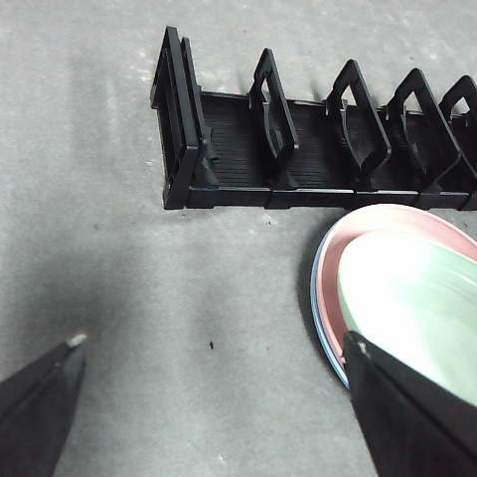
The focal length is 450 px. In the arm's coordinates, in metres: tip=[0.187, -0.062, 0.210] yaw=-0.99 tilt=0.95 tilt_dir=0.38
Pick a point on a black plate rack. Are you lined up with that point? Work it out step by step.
Black plate rack: at (336, 150)
Spot straight below the gripper: (135, 449)
Error right in the picture ≈ 0.170 m
Error up in the picture ≈ 0.268 m
Picture right, in the arm's axes = (cos(yaw), sin(yaw)) = (cos(-0.99), sin(-0.99)) = (0.549, -0.836)
Picture up, in the arm's axes = (-sin(yaw), cos(yaw)) = (0.836, 0.549)
Move = error right · picture right + error up · picture up = 0.170 · (0.549, -0.836) + 0.268 · (0.836, 0.549) = (0.317, 0.005) m
Target = tip + move = (0.187, -0.062) + (0.317, 0.005) = (0.504, -0.057) m
Length of the move = √(0.317² + 0.005²) = 0.317 m
Lined up (within 0.02 m)? 0.317 ≥ 0.02, so no
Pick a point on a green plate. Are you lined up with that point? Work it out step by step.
Green plate: at (436, 307)
Spot straight below the gripper: (135, 449)
Error right in the picture ≈ 0.252 m
Error up in the picture ≈ 0.119 m
Picture right, in the arm's axes = (cos(yaw), sin(yaw)) = (cos(-0.99), sin(-0.99)) = (0.549, -0.836)
Picture up, in the arm's axes = (-sin(yaw), cos(yaw)) = (0.836, 0.549)
Move = error right · picture right + error up · picture up = 0.252 · (0.549, -0.836) + 0.119 · (0.836, 0.549) = (0.238, -0.145) m
Target = tip + move = (0.187, -0.062) + (0.238, -0.145) = (0.425, -0.207) m
Length of the move = √(0.238² + (-0.145)²) = 0.279 m
Lined up (within 0.02 m)? 0.279 ≥ 0.02, so no
